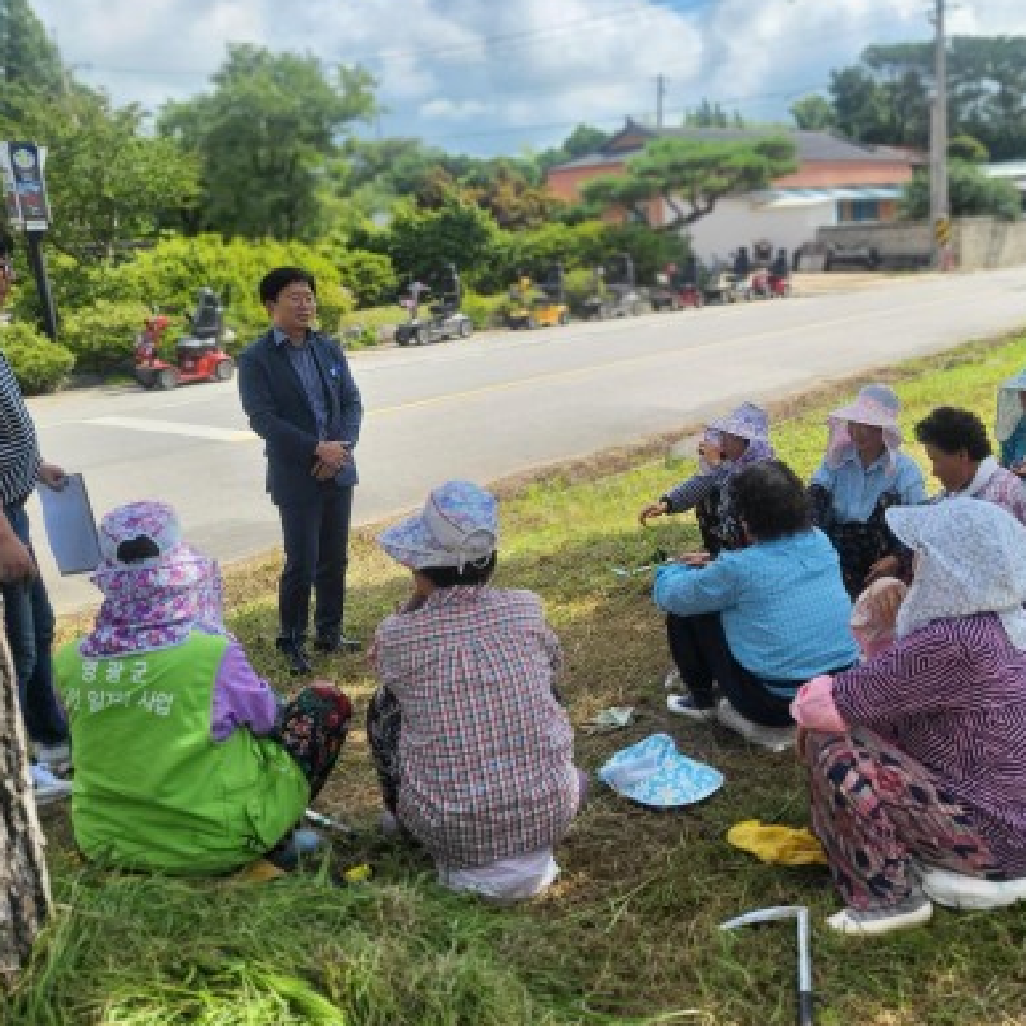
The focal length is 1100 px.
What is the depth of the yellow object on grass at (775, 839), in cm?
307.2
